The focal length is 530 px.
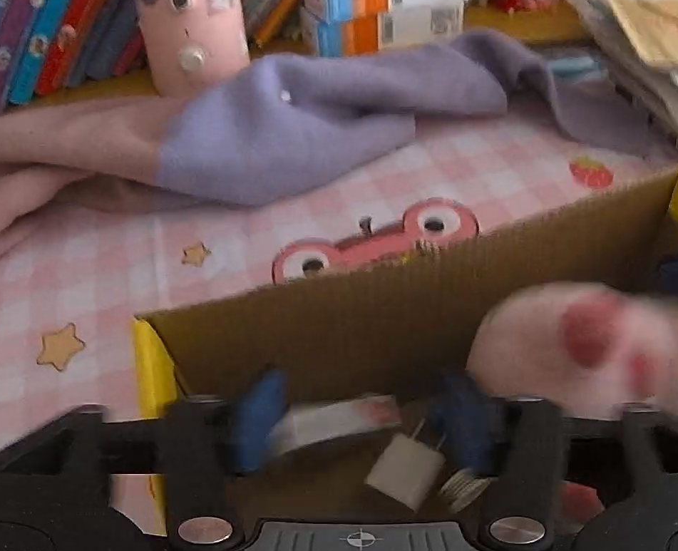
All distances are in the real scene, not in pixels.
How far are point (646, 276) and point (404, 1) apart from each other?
31.1cm

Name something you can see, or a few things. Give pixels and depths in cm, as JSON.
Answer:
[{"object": "white card", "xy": [334, 421], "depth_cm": 22.3}, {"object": "white plug", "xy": [405, 467], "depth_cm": 21.7}, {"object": "plush paw", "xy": [597, 353], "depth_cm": 14.5}, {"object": "open cardboard box", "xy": [362, 325], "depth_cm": 19.9}]

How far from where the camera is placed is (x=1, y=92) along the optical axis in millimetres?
413

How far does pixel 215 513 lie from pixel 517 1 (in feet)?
1.89

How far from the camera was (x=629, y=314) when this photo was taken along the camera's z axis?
150 mm

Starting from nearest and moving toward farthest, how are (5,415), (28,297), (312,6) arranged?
1. (5,415)
2. (28,297)
3. (312,6)

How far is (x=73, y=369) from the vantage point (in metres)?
0.29

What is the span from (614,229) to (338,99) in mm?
229

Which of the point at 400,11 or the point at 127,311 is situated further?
the point at 400,11

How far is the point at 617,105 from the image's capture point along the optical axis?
43.3 cm

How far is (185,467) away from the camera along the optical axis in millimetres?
76

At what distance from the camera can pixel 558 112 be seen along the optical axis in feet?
1.31

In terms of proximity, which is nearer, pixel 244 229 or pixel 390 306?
pixel 390 306

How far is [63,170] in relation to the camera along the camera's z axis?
0.34 m

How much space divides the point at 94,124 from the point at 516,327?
0.30 m

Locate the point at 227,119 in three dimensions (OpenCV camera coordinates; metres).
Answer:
(-0.075, -0.103, 0.339)

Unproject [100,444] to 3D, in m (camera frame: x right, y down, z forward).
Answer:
(-0.041, 0.029, 0.081)

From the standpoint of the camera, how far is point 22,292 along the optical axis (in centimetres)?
32.9
